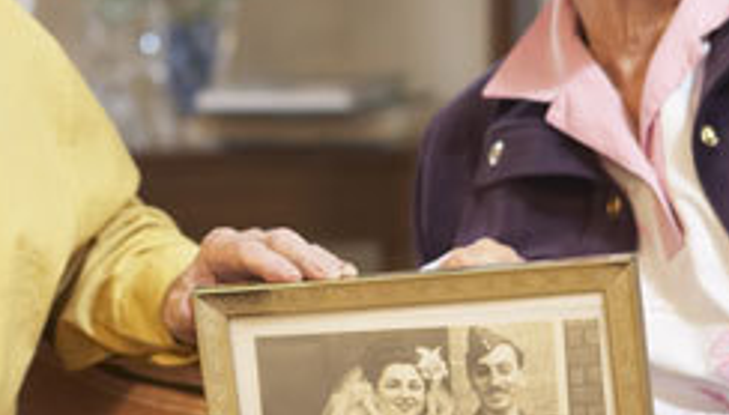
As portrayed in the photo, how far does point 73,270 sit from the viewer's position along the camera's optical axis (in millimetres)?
1919

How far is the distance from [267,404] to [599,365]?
0.24m

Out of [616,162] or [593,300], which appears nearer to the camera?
[593,300]

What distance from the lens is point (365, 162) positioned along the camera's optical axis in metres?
3.80

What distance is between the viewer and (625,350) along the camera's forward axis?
1.51 m

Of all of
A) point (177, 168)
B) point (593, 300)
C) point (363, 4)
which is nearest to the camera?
point (593, 300)

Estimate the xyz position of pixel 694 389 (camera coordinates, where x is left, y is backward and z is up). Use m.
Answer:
(-0.27, -1.76, -0.15)

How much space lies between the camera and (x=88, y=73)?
4220 mm

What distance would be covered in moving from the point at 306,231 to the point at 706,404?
2083 millimetres

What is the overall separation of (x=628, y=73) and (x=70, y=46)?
8.57 feet

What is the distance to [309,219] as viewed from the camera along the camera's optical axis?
381cm

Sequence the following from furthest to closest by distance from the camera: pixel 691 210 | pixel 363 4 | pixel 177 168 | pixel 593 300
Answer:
pixel 363 4
pixel 177 168
pixel 691 210
pixel 593 300

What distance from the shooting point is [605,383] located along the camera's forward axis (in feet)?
5.00

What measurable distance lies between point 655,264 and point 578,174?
0.33 ft

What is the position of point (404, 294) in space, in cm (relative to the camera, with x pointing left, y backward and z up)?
(-3, -153, -6)

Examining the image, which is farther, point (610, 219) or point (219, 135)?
point (219, 135)

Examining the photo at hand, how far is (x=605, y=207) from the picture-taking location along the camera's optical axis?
1.84 meters

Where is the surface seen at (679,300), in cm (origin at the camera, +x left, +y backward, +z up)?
(-26, -178, -8)

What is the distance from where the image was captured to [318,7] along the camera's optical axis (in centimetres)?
452

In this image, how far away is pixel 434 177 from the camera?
1995 millimetres

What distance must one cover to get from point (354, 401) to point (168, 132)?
263 cm

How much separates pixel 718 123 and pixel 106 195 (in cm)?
55

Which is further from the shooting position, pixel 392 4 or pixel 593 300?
pixel 392 4
